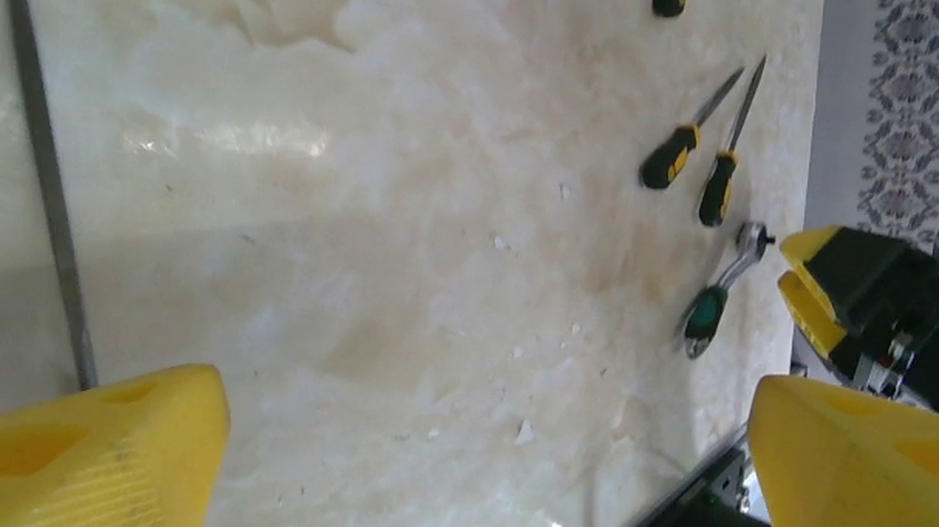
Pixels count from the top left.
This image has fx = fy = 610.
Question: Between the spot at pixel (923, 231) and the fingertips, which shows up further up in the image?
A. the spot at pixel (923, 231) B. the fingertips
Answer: A. the spot at pixel (923, 231)

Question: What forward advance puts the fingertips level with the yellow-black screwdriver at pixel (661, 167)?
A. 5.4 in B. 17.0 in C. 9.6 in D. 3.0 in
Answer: C. 9.6 in

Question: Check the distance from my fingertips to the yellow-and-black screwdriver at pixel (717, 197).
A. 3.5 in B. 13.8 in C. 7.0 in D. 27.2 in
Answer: B. 13.8 in

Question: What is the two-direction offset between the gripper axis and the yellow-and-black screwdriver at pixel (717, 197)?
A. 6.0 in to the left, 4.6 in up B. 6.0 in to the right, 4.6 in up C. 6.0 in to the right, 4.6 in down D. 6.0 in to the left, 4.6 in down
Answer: C. 6.0 in to the right, 4.6 in down

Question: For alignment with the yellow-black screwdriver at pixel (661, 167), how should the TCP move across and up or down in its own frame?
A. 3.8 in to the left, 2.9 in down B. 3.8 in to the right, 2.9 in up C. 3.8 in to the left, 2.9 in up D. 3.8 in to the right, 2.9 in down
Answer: D. 3.8 in to the right, 2.9 in down

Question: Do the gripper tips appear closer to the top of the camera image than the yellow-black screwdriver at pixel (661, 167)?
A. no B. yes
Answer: A. no

